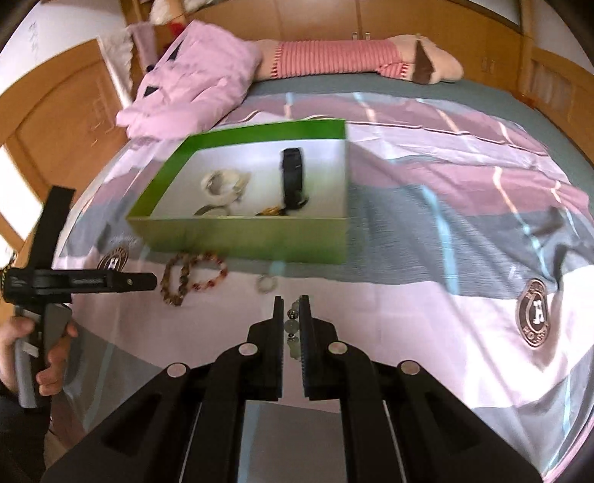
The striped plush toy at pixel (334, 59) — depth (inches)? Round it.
about 28 in
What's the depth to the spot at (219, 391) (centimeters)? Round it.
about 5 cm
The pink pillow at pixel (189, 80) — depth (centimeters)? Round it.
about 49 cm
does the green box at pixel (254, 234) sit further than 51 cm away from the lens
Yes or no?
no
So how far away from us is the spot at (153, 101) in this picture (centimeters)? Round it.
about 50 cm
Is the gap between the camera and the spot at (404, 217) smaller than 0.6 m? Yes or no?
yes
